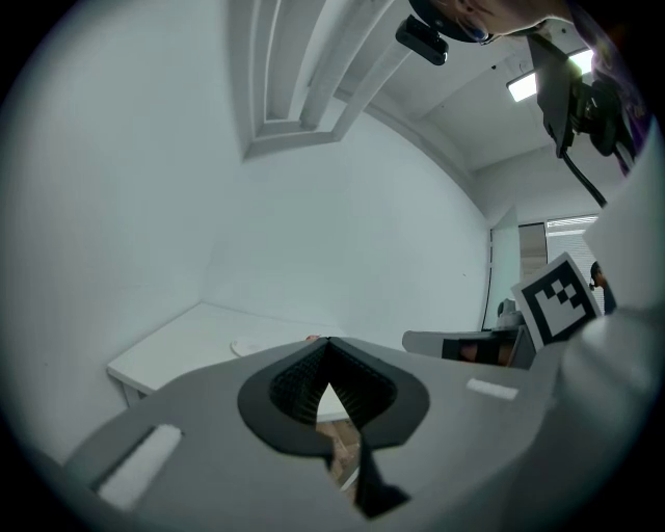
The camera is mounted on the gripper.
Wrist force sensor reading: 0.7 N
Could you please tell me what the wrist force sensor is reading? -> The wrist force sensor is reading 0.7 N.
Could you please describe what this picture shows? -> A wide-angle view from a gripper shows its grey body and dark jaws in front of a white table in a white-walled room, with part of a person and a black-and-white marker on the right.
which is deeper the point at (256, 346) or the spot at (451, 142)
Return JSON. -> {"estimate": "spot at (451, 142)"}
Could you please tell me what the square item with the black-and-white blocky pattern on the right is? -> It is a fiducial marker, the kind used for visual tracking.
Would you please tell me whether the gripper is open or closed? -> It looks partly open.
